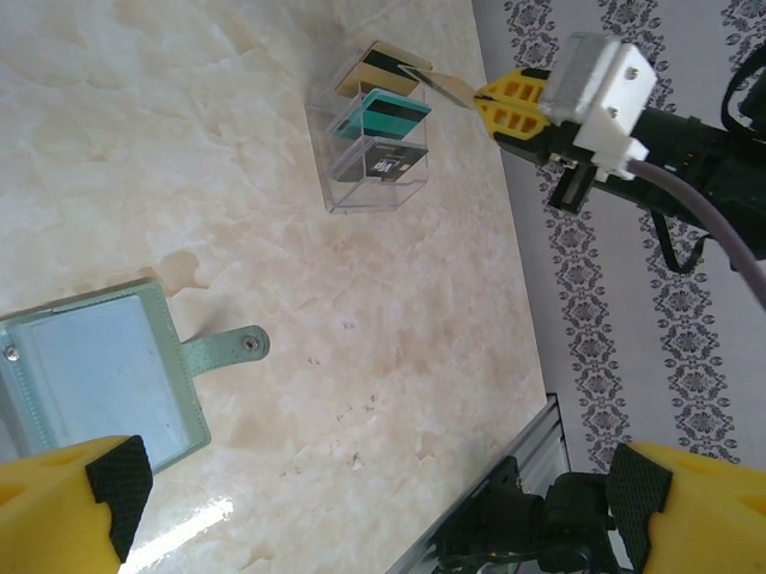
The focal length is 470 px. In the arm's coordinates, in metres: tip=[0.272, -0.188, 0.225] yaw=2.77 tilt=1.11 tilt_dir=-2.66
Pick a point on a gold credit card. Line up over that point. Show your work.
Gold credit card: pixel (378, 68)
Spot straight below the gripper: (26, 440)
Gap right in the image: about 0.175 m
Gap up in the image: about 0.292 m
Image right, in the arm's axes = (cos(yaw), sin(yaw)) = (cos(2.77), sin(2.77)) = (-0.932, 0.363)
Image up, in the arm's axes = (-sin(yaw), cos(yaw)) = (-0.363, -0.932)
Move = gap right * image right + gap up * image up = 0.175 * (-0.932, 0.363) + 0.292 * (-0.363, -0.932) = (-0.269, -0.209) m
New position = tip + move = (0.272, -0.188) + (-0.269, -0.209) = (0.003, -0.397) m
Distance to move = sqrt((-0.269)^2 + (-0.209)^2) = 0.341 m
Lined up already (within 0.02 m)? 0.341 >= 0.02, so no
